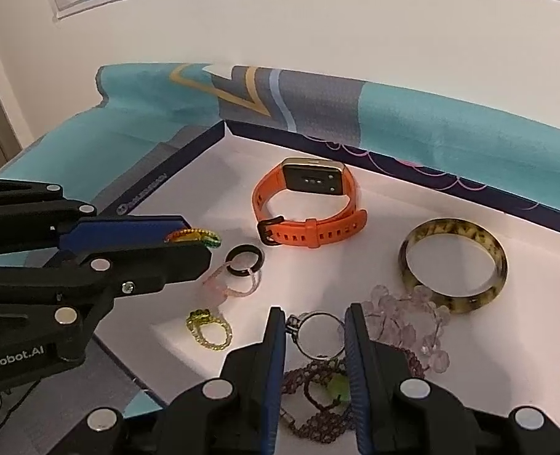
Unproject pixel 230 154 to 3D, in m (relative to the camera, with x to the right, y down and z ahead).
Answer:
(-0.040, -0.058, 0.297)

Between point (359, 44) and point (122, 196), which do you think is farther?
point (359, 44)

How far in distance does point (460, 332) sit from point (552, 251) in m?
0.083

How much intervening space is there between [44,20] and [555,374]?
3.030 ft

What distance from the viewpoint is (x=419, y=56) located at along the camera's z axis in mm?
247

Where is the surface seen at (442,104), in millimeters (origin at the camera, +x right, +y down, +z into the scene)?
(118, -91, 249)

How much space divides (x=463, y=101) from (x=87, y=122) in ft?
1.478

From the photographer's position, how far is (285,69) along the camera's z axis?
0.330 metres

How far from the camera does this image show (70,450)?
5.5 centimetres

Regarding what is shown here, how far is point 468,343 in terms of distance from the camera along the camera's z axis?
159 millimetres

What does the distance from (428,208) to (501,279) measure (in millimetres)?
67

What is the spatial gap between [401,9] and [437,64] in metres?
0.050

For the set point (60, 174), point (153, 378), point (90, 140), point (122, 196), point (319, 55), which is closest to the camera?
point (153, 378)

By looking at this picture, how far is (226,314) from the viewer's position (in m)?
0.198

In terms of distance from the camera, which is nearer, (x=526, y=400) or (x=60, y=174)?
(x=526, y=400)

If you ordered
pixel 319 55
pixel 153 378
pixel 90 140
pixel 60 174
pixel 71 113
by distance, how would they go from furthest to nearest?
pixel 71 113 > pixel 90 140 > pixel 60 174 > pixel 319 55 > pixel 153 378

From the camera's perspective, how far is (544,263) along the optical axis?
0.178m

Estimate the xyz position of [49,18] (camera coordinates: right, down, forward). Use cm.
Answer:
(-47.3, -41.3, 56.7)

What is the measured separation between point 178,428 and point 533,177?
263 mm

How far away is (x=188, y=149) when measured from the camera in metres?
0.282

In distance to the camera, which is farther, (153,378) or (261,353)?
(153,378)

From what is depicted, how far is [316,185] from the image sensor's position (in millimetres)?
250

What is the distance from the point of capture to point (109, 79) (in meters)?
0.486
